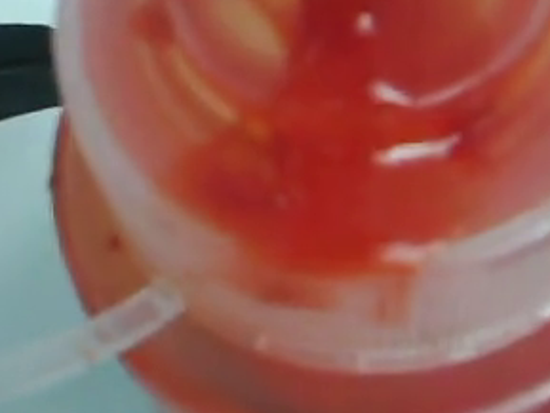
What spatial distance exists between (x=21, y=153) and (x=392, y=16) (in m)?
0.223

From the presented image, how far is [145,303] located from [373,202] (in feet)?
0.078

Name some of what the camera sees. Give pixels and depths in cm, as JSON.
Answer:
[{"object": "bottle", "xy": [398, 349], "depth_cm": 8.3}]

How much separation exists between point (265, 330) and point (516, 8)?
34 mm

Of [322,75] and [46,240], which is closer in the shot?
[322,75]

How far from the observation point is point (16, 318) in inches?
10.09

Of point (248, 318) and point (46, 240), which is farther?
point (46, 240)

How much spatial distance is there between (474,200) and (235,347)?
2.6 centimetres

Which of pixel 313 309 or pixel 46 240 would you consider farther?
pixel 46 240

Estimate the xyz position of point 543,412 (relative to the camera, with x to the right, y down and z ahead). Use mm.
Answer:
(25, 19, 91)

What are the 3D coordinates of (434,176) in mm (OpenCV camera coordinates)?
(13, -2, 76)

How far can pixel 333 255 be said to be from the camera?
0.077m

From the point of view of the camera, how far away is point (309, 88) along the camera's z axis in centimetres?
7.6

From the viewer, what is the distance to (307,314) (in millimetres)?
81

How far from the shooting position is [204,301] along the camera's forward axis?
0.084m

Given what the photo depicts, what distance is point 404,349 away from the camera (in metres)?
0.084

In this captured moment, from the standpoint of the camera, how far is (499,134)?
77mm

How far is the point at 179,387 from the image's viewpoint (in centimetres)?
9.0
